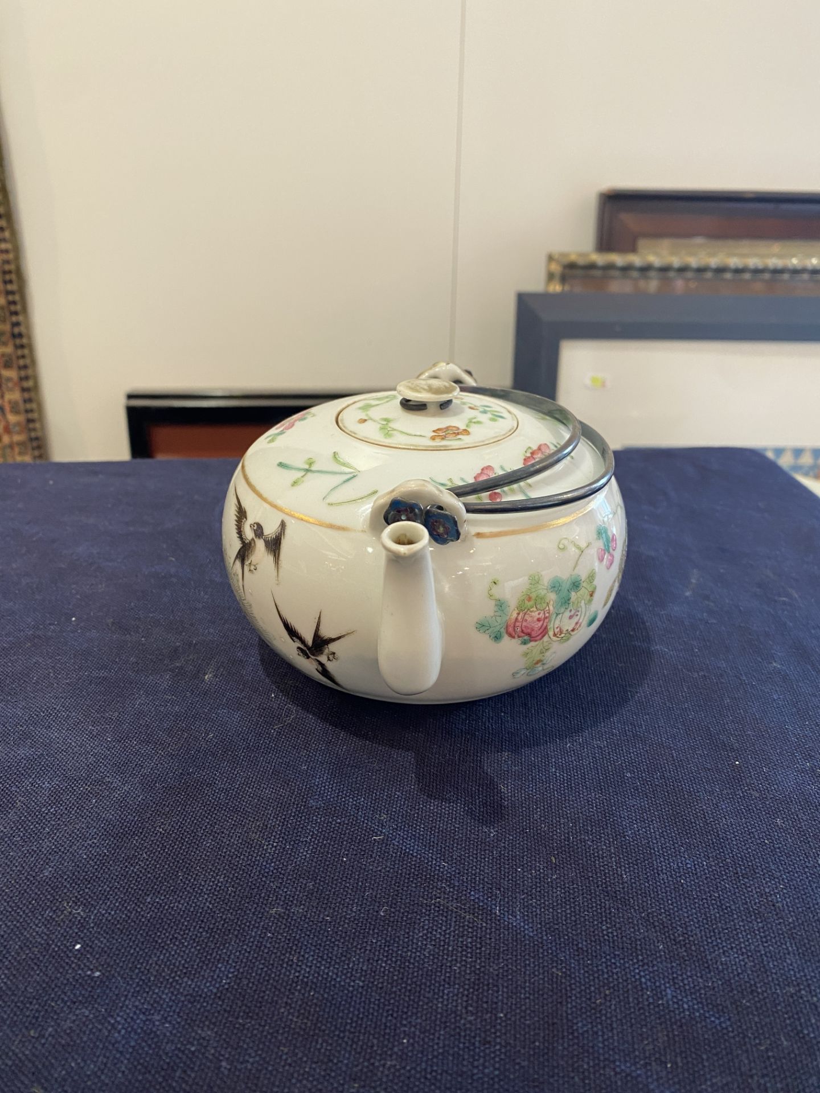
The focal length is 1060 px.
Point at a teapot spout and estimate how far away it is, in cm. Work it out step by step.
Location: (409, 611)
Edge pixels: (407, 524), (411, 692)
Apparent size = √((411 − 407)² + (692 − 524)²) = 168 px
Real size ≈ 5.5 cm
Distance = focal length × real size / apparent size = 1060 × 5.5 / 168 = 34.7 cm
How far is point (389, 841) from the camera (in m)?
0.365
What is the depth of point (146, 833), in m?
0.366
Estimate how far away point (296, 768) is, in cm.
39.3
